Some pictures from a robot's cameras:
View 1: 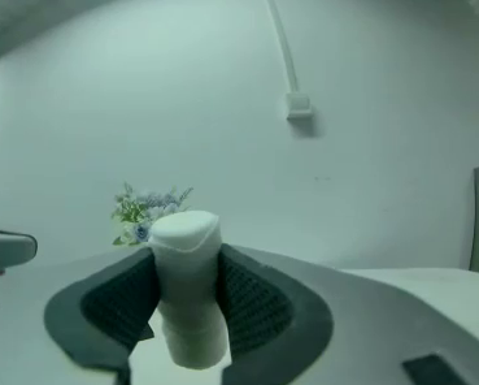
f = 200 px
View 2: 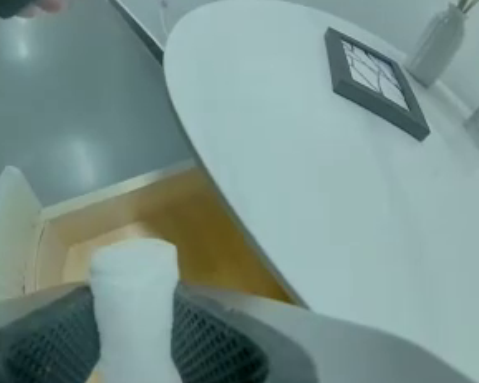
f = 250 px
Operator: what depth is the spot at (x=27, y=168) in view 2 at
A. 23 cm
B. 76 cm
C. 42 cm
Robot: B
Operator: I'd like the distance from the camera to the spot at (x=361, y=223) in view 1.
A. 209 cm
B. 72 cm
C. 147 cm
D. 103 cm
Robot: B
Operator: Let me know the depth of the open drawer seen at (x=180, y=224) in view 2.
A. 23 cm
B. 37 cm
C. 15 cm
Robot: B
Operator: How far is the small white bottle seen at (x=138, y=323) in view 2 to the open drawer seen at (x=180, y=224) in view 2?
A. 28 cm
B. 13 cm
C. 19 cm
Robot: A
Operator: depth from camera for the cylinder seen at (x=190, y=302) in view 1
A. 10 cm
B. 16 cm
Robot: A
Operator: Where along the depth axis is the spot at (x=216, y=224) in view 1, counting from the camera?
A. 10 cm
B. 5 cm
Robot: A
